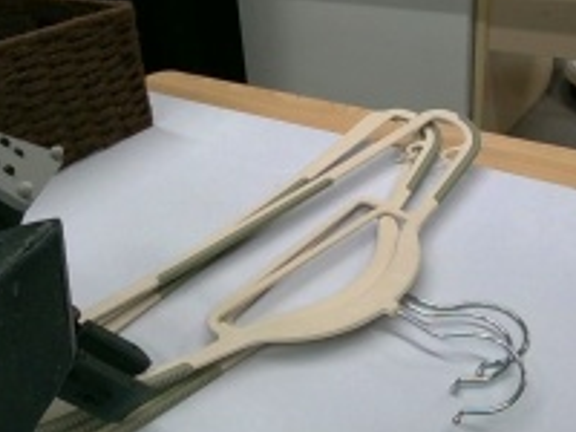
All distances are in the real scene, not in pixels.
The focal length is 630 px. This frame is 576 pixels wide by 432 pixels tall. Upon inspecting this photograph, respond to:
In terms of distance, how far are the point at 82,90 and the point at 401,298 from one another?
1.116 feet

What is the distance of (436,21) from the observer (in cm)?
154.1

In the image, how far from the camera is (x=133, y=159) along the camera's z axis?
0.555m

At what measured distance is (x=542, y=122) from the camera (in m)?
1.858

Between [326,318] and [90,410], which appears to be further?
[326,318]

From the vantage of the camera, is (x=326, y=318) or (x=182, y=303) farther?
(x=182, y=303)

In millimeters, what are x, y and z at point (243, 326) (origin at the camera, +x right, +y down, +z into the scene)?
(-24, 61, 348)

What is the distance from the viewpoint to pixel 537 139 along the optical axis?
69.70 inches

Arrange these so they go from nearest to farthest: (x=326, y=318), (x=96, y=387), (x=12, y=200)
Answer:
1. (x=12, y=200)
2. (x=96, y=387)
3. (x=326, y=318)

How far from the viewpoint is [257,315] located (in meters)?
0.365

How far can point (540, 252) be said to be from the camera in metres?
0.382

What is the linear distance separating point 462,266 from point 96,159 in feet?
1.121

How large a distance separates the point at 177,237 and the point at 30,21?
0.362 metres

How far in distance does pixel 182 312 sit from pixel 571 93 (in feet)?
6.383

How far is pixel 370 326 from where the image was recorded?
34.5cm

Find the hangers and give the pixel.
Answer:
(332, 249)

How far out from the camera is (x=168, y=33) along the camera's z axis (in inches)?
62.58

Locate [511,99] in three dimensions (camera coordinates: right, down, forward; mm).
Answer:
(635, -331, 1762)
